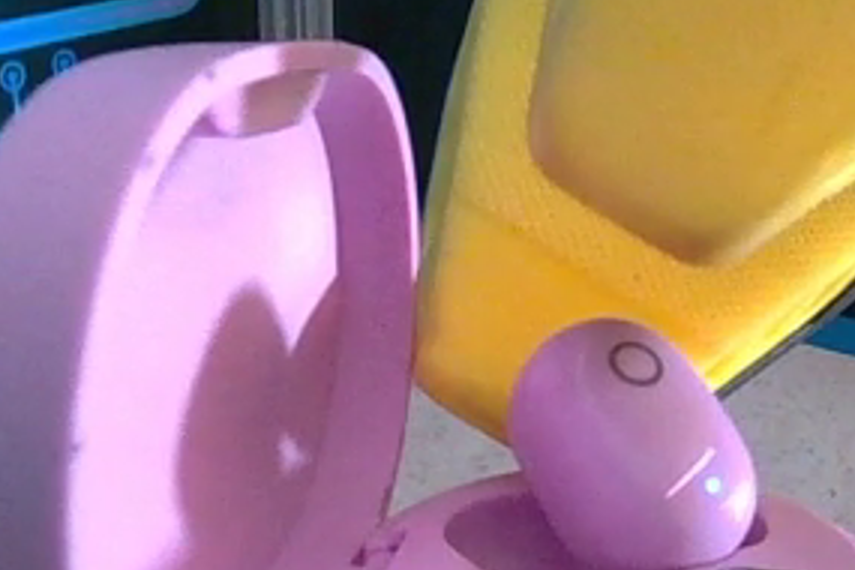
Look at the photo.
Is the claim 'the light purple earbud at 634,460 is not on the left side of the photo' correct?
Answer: Yes.
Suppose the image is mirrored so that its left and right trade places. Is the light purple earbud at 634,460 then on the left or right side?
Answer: Left.
